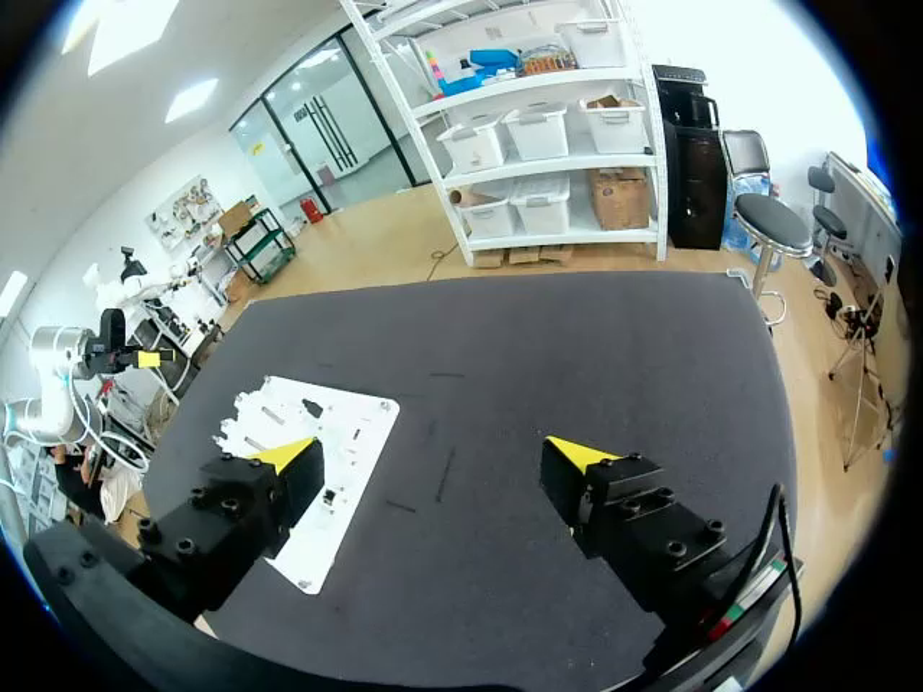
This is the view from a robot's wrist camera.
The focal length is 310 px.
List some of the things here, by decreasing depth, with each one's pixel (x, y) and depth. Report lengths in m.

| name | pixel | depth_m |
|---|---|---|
| red fire extinguisher | [307, 205] | 3.160 |
| cardboard box | [240, 287] | 2.909 |
| cardboard box | [238, 215] | 2.519 |
| cardboard box | [493, 258] | 1.600 |
| cardboard box | [528, 254] | 1.507 |
| cardboard box | [548, 253] | 1.448 |
| white plastic bin | [495, 218] | 1.417 |
| white storage shelf | [584, 228] | 1.309 |
| white plastic bin | [541, 202] | 1.251 |
| white plastic bin | [473, 144] | 1.141 |
| cardboard box | [620, 198] | 1.098 |
| white storage shelf | [583, 154] | 1.026 |
| white plastic bin | [538, 131] | 1.009 |
| white plastic bin | [616, 126] | 0.844 |
| white metal plate | [352, 428] | 0.352 |

